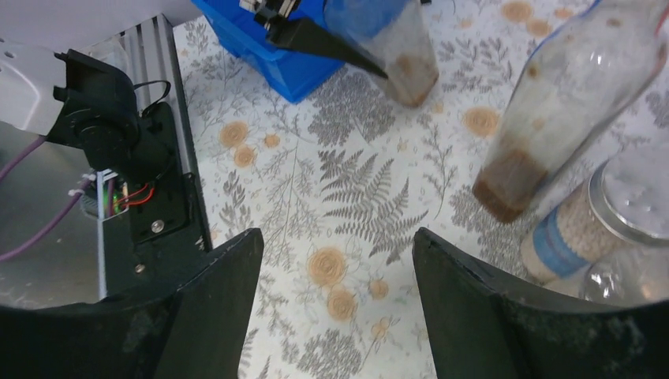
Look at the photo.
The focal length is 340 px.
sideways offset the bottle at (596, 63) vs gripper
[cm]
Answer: Right: 13.0 centimetres.
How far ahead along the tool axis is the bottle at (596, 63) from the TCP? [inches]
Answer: 3.0 inches.
